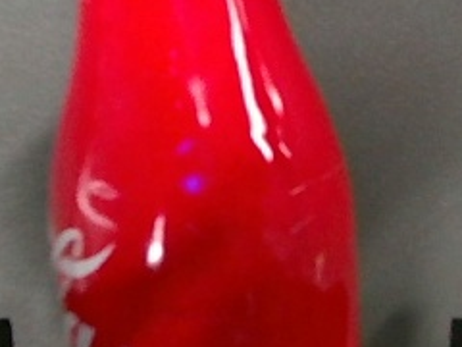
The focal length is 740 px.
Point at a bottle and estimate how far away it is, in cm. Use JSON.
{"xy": [197, 195], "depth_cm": 10.4}
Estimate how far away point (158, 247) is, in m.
0.104
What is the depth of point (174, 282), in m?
0.105
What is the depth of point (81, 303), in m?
0.111
